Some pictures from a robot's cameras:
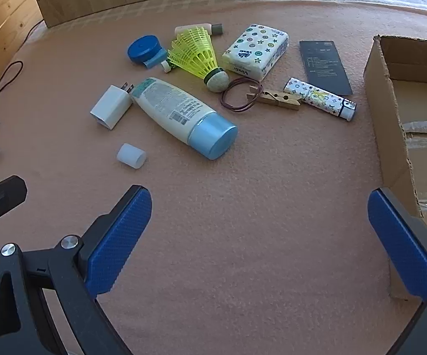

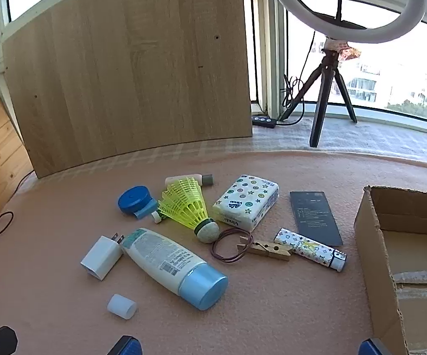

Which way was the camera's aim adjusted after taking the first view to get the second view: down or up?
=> Up
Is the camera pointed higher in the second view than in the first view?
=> Yes
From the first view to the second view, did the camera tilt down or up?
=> Up
